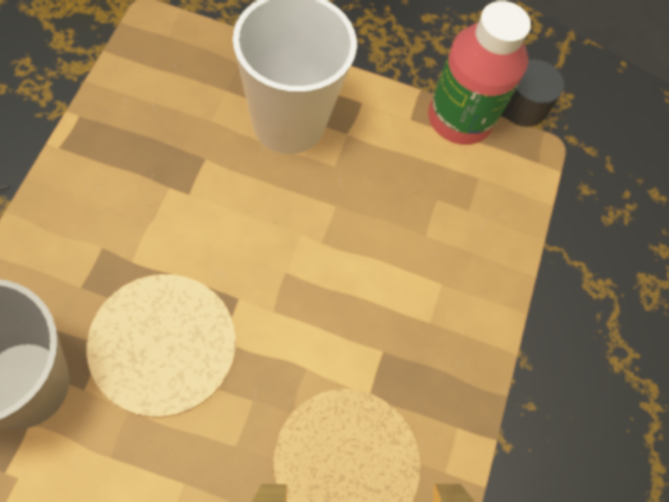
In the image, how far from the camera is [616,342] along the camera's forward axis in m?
0.48

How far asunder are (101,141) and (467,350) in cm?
28.9

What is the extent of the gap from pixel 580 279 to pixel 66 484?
0.35m

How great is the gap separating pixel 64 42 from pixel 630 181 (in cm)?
43.1

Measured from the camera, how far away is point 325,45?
473 millimetres

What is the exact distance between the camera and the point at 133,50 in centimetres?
52.8

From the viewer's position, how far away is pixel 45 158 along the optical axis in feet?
1.59

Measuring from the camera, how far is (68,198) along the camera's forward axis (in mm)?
475

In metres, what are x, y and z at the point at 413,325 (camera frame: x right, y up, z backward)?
(0.051, -0.049, -0.465)

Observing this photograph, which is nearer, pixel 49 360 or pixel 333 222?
pixel 49 360

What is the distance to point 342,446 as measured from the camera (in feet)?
1.40

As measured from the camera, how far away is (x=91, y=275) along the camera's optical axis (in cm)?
45.6

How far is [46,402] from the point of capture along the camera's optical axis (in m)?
0.38

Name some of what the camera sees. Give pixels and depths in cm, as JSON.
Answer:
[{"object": "cap", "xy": [534, 95], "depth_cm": 51.0}, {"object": "bottle", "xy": [480, 75], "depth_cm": 45.8}, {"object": "coaster", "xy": [347, 451], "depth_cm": 42.5}]

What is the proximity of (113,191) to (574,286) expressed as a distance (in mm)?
321

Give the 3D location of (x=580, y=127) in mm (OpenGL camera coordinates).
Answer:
(185, 93, -543)
